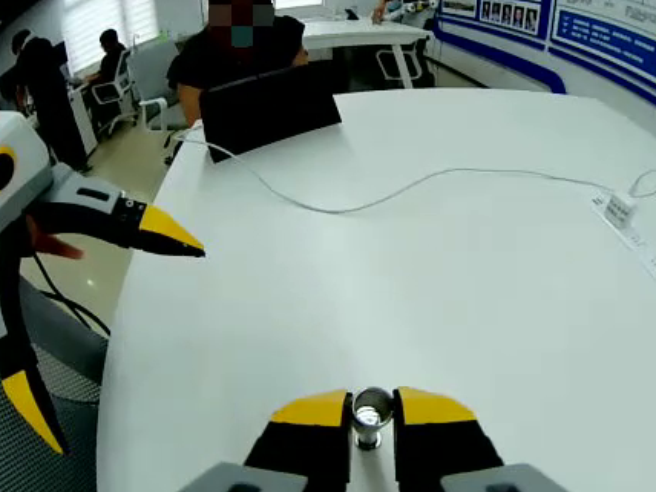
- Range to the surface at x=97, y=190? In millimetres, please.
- roughly 175 millimetres
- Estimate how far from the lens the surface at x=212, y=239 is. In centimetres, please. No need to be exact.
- roughly 33 centimetres
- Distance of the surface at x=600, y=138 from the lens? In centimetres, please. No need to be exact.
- roughly 47 centimetres
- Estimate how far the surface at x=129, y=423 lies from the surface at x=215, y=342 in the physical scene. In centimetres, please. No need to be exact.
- roughly 10 centimetres
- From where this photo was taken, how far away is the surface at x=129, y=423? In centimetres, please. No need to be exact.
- roughly 19 centimetres
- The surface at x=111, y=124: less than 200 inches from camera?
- yes
